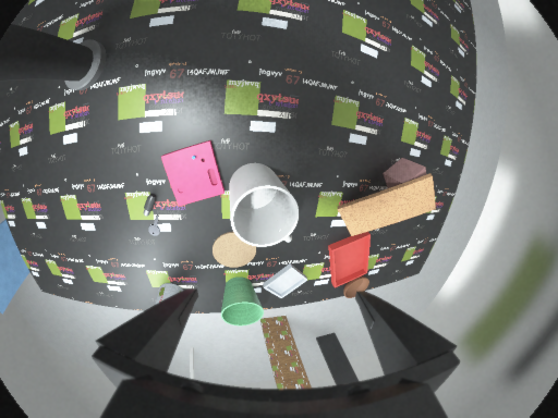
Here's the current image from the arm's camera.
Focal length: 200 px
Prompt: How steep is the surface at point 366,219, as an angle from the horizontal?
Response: 29 degrees

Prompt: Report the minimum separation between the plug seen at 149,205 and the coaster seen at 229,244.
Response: 13 cm

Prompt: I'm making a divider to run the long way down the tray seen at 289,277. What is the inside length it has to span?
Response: 8 cm

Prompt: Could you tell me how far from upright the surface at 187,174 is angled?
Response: 90 degrees

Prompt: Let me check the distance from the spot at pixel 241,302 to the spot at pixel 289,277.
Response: 15 cm

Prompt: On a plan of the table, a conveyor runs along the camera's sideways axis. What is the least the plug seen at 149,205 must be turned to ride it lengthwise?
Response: 54 degrees

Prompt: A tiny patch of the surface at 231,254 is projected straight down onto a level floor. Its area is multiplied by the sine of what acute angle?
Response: 90 degrees

